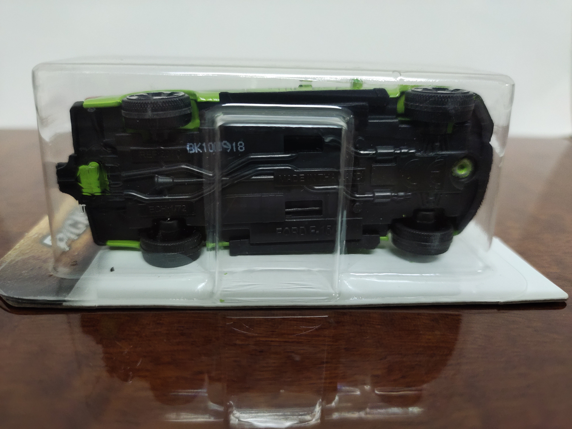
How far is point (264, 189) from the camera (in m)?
0.077
